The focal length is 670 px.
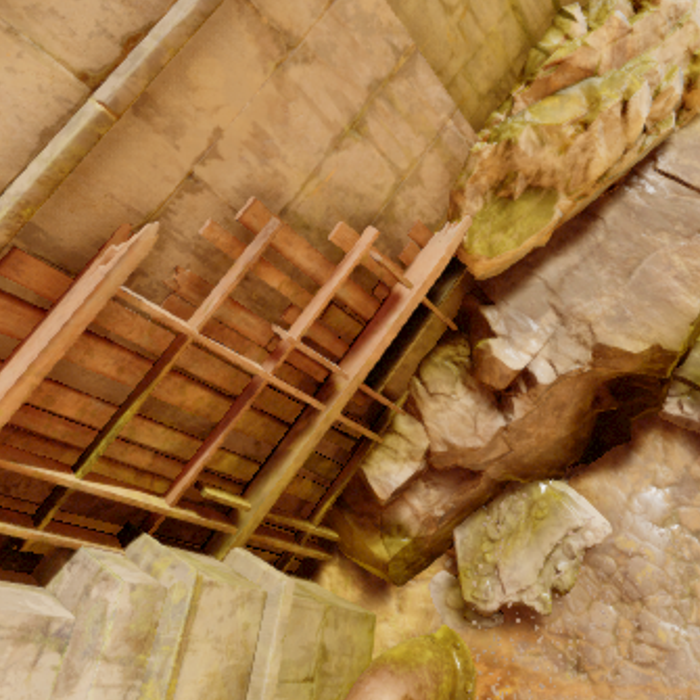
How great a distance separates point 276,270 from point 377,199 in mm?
835

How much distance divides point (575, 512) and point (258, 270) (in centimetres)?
291

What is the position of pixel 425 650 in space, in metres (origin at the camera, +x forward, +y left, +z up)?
(4.92, -0.55, -1.98)

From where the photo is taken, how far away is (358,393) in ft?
16.8

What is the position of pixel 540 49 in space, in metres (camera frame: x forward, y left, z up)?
(4.60, -1.43, 2.27)

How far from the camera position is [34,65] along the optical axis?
291 centimetres

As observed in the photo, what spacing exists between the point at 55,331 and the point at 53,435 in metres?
0.73

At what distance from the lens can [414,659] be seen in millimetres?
4794

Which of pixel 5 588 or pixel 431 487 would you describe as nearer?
pixel 5 588

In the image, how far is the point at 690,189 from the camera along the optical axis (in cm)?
479

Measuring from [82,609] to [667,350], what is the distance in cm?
387

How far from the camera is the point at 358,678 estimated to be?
475cm

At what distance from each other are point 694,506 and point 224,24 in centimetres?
442

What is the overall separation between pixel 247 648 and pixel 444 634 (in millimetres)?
1577

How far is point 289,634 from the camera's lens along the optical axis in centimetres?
457

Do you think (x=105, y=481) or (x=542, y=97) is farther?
(x=542, y=97)

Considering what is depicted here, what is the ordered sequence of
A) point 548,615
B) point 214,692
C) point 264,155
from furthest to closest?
point 548,615 > point 214,692 > point 264,155

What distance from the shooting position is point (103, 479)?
4076 mm

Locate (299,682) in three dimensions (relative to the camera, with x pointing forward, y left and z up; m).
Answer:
(4.61, 0.26, -1.98)

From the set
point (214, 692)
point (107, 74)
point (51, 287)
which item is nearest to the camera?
point (107, 74)

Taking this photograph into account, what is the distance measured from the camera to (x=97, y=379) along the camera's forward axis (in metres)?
3.83

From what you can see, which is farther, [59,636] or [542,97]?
[542,97]

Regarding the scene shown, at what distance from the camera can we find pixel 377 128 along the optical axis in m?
4.09
